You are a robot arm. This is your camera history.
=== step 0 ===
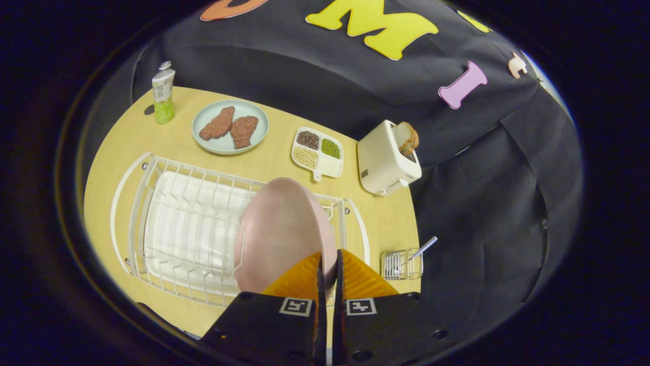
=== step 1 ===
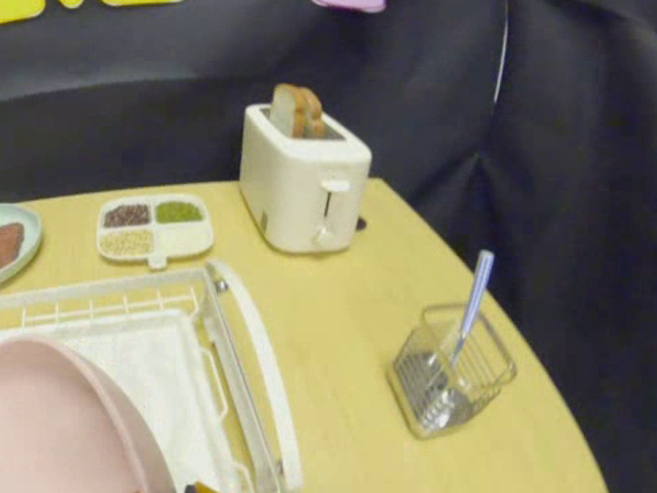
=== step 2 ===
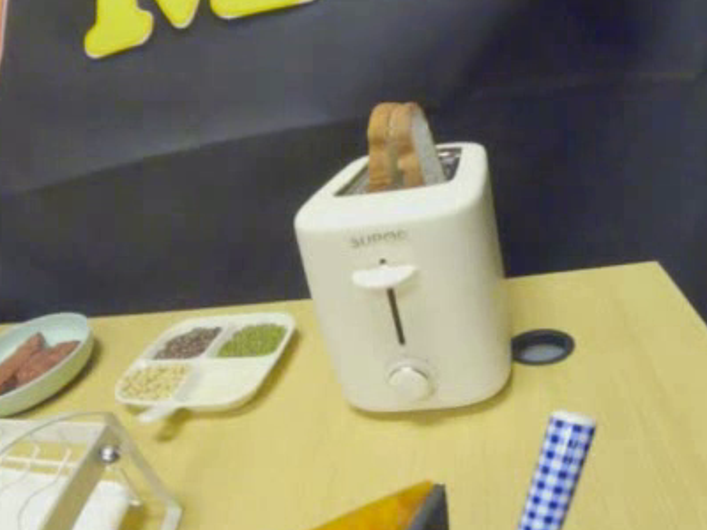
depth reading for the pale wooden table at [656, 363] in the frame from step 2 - 37 cm
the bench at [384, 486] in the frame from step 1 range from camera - 34 cm
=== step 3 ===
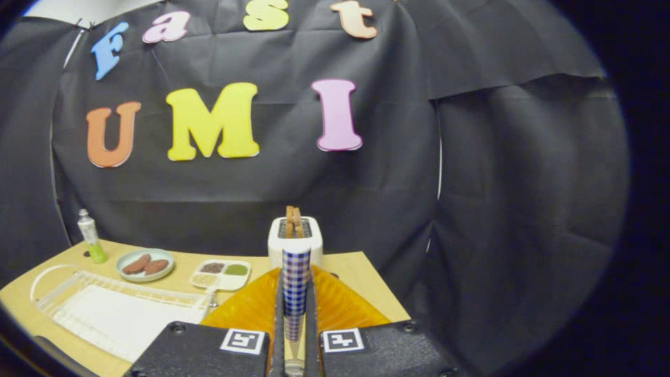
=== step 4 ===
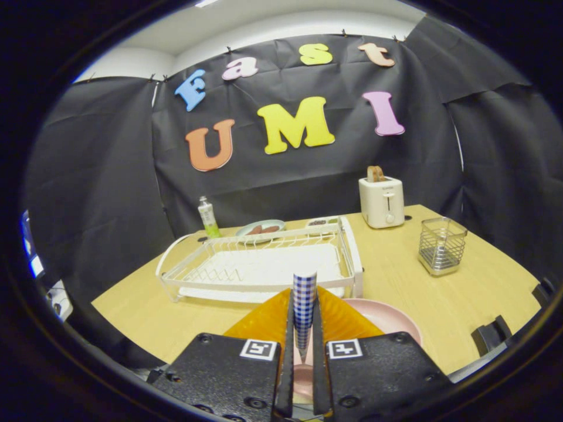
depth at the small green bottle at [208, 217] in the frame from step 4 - 73 cm
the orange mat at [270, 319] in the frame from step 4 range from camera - 9 cm
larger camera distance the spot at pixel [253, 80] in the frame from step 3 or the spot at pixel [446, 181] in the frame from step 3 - the spot at pixel [446, 181] in the frame from step 3
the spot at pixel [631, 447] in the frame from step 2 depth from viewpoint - 29 cm
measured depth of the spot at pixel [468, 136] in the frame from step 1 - 102 cm
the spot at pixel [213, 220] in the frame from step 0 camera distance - 28 cm
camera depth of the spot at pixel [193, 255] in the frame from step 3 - 63 cm
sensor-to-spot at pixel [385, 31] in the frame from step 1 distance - 78 cm
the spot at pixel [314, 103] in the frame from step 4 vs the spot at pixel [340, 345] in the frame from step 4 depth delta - 73 cm
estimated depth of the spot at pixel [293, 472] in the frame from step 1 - 25 cm
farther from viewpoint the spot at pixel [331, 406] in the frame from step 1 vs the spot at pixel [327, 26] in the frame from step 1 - the spot at pixel [327, 26] in the frame from step 1
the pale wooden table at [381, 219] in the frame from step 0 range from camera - 52 cm
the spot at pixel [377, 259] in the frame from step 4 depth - 39 cm
